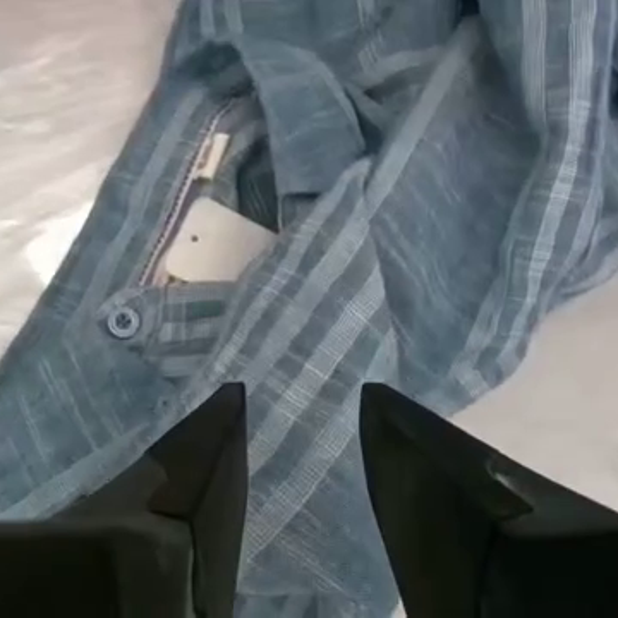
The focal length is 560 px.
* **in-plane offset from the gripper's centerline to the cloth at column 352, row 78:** 38 mm right; 72 mm up
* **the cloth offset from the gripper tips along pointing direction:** 195 mm
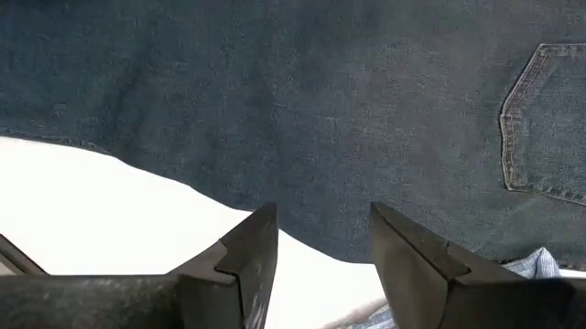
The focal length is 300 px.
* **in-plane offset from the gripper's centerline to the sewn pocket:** 208 mm right; 13 mm up
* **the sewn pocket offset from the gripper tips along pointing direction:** 164 mm
